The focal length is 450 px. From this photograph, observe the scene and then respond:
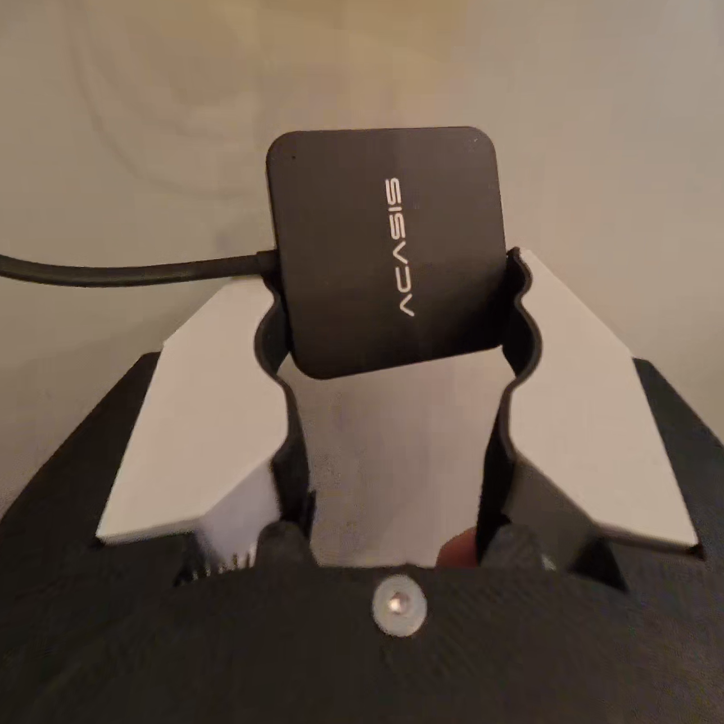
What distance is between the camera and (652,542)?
0.202ft

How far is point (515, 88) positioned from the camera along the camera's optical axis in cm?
25.5

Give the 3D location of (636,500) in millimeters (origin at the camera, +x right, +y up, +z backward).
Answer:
(40, -19, -66)

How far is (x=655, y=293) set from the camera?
0.796 feet

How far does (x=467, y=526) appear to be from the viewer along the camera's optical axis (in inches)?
8.05

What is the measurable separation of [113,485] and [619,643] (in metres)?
0.067

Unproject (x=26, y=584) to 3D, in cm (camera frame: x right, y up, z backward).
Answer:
(-4.0, -2.5, -6.3)

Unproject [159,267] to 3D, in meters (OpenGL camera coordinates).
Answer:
(-0.046, 0.023, -0.106)

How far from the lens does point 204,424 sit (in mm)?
80

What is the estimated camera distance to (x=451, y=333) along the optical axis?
0.382 feet

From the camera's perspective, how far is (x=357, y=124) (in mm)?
232

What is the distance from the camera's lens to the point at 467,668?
5.0 centimetres

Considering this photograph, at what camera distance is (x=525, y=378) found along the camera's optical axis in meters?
0.084
